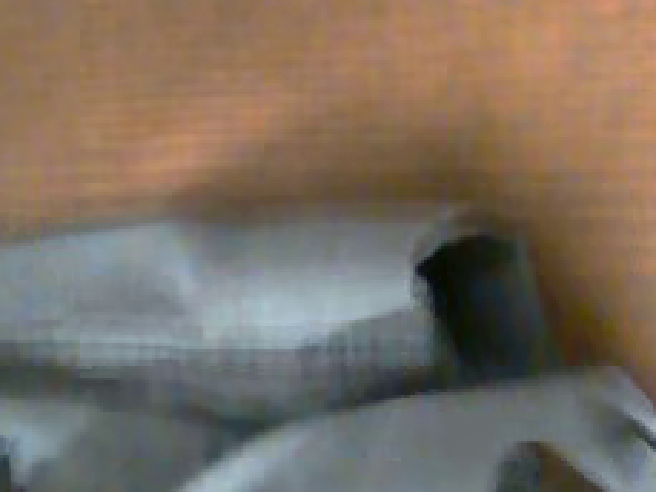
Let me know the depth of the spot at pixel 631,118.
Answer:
The spot at pixel 631,118 sits about 19.8 cm away.
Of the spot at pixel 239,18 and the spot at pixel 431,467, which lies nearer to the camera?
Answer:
Should be the spot at pixel 431,467.
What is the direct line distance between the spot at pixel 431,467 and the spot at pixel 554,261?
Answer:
About 5.1 cm apart.
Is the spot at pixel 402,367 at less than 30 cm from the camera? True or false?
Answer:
true
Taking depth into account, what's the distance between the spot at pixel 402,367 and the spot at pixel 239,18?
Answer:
Around 9.4 cm.
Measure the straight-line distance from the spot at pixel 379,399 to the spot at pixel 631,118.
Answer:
8.0 cm or so.
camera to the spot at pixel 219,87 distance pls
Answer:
The depth is 23.1 cm.
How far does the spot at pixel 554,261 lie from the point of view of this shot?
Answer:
It's about 20.5 cm away.
